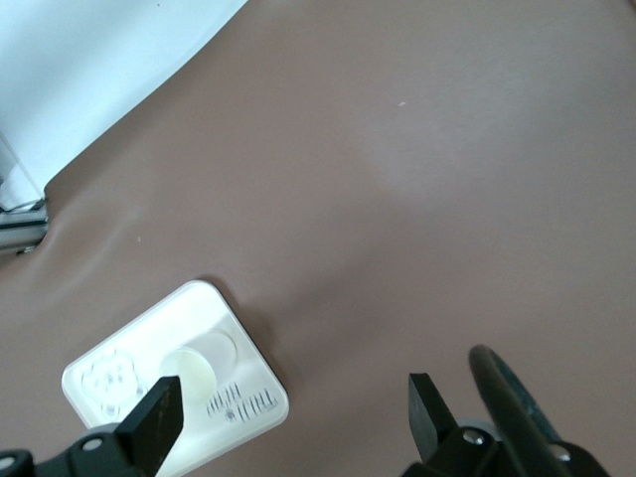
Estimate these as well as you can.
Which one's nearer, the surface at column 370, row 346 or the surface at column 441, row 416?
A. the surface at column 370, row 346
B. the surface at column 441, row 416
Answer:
B
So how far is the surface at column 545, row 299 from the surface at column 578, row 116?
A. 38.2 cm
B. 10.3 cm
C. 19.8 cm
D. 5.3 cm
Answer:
C
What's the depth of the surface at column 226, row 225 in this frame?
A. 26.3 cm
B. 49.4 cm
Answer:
B
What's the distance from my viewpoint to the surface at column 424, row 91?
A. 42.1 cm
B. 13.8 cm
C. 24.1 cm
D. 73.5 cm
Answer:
A
